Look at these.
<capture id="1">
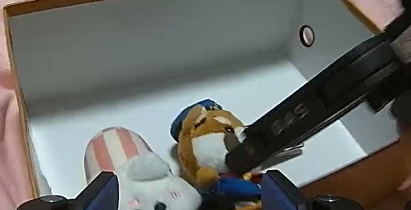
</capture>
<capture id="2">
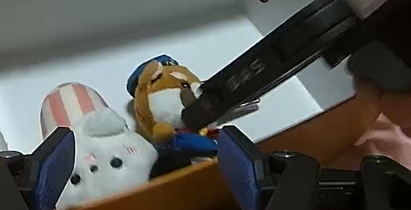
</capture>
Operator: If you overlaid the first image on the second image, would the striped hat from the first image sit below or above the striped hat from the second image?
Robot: below
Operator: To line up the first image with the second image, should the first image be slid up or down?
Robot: up
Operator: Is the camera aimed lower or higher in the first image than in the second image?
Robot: higher
